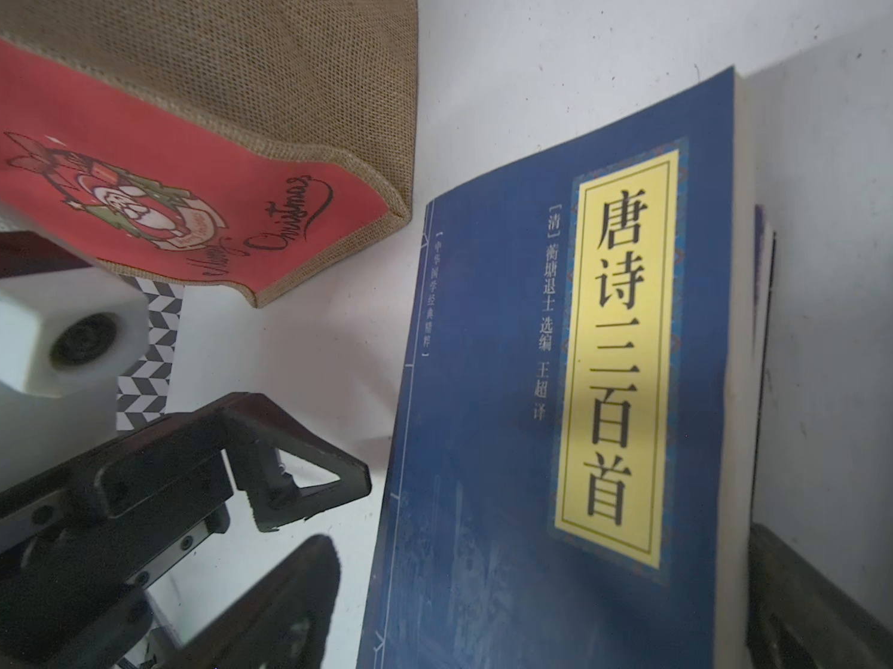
Compared to the book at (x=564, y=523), does the canvas bag at (x=170, y=100) lie to the left or the right in this wrist-camera image? Answer: left
Using the canvas bag at (x=170, y=100) as the anchor, which vertical direction in the image is the book? Answer up or down. Answer: down
Depth from the camera, the canvas bag at (x=170, y=100) as reference: is the yellow label farther or closer? Answer: closer
The yellow label is the target. Which way does the canvas bag at (x=170, y=100) have to move in the image to reach it, right or left? Answer: right
In the picture, does the path from the canvas bag at (x=170, y=100) to the yellow label go down or up? Answer: down
If the book stays put, does the canvas bag at (x=170, y=100) need a nudge closer to the camera or farther from the camera to meet it? Answer: closer
